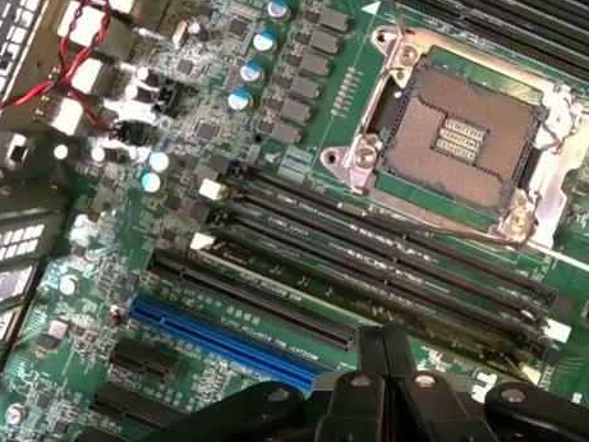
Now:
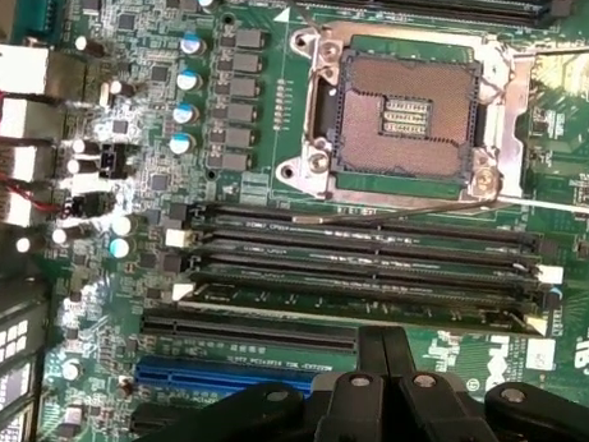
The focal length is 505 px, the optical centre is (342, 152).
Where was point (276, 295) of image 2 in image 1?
[288, 272]
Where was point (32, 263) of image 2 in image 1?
[62, 172]
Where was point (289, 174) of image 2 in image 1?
[332, 160]
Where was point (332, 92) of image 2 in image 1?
[398, 94]
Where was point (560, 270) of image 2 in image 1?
[567, 329]
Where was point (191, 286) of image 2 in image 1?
[211, 240]
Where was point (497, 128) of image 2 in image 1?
[546, 176]
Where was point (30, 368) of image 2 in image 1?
[30, 272]
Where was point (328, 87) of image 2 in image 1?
[395, 88]
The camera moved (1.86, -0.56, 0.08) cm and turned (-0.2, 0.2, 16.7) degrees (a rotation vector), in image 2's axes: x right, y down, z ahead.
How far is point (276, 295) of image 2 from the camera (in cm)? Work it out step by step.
Same point in image 1: (288, 272)
Lens distortion: small
Without the rotation = (288, 272) rotated by (0.2, -0.2, -16.7) degrees = (323, 281)
Disparity in x = 323 - 276 = 47 px
Pixels from centre = 323 - 342 = -19 px
Depth = (focal length * move right - pixels from centre * move ahead) / disparity = (505 * 1.86 - (-19) * 0.08) / 47 = (939.3 - (-1.52)) / 47 = 940.82 / 47 = 20.0 cm
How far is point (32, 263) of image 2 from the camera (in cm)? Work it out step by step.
Same point in image 1: (62, 172)
Lens distortion: small
Without the rotation = (62, 172) rotated by (0.2, -0.2, -16.7) degrees = (77, 250)
Disparity in x = 77 - 32 = 45 px
Pixels from centre = 77 - 342 = -265 px
Depth = (focal length * move right - pixels from centre * move ahead) / disparity = (505 * 1.86 - (-265) * 0.08) / 45 = (939.3 - (-21.2)) / 45 = 960.5 / 45 = 21.3 cm
